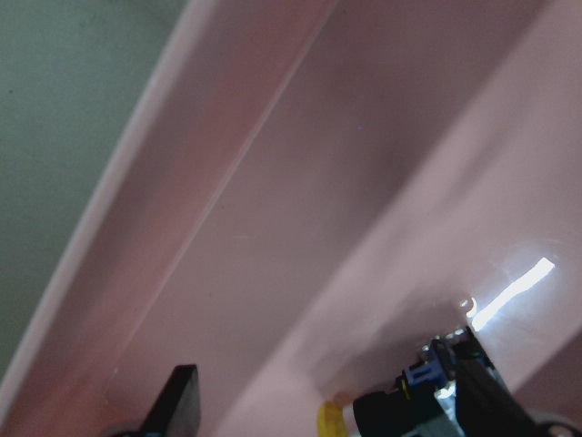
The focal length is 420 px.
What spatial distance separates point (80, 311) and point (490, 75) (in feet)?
0.488

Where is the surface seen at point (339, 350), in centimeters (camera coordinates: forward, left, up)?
(19.2, -2.2, -6.0)

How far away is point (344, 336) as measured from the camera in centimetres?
18.9

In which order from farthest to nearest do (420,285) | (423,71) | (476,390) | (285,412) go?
1. (285,412)
2. (420,285)
3. (423,71)
4. (476,390)

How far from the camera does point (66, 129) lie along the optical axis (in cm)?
17.3

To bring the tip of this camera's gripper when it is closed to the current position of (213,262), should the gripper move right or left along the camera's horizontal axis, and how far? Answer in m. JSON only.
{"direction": "left", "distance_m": 0.047}

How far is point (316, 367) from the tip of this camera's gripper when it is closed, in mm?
37

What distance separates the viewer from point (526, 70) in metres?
0.148

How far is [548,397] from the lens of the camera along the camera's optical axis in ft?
0.624

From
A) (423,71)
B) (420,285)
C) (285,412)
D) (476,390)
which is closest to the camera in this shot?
(476,390)

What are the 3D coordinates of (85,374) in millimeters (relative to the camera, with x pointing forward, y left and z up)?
(168, 82, -62)

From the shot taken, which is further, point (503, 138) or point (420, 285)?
point (420, 285)

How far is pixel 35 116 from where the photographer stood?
17.2cm

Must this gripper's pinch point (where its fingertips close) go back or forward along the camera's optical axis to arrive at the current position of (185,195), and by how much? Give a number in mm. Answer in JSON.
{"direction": "back", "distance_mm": 27}

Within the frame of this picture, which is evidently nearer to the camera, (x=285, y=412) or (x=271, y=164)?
(x=271, y=164)

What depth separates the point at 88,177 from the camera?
179 millimetres

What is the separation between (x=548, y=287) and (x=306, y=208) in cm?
10.5

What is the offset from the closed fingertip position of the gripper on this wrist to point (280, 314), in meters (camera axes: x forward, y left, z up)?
(0.029, 0.017, 0.015)

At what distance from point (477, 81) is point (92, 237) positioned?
13.7cm

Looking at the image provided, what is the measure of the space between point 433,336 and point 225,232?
0.331ft

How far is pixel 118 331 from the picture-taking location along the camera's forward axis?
18.1cm

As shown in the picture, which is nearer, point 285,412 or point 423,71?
point 423,71

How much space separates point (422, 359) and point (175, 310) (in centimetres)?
11.2

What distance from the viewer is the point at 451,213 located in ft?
0.547

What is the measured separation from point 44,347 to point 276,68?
0.362ft

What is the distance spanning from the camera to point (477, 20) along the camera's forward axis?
0.144m

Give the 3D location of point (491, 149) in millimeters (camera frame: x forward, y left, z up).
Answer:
(157, -74, 26)
